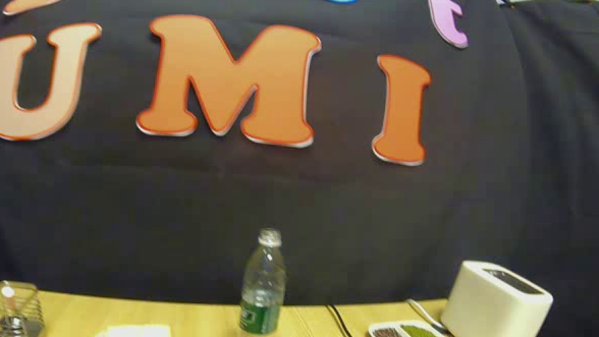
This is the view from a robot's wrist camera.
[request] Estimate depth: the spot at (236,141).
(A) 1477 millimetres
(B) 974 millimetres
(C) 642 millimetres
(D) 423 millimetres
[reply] C
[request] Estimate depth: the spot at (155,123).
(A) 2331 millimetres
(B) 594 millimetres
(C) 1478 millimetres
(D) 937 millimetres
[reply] B
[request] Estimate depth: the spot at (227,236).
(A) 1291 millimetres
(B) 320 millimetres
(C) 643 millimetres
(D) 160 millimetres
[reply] C
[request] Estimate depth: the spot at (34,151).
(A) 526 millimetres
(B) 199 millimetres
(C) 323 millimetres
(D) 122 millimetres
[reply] A
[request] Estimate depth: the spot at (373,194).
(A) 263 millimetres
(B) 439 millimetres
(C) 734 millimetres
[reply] C
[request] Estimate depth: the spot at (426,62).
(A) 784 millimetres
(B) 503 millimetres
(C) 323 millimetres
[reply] A
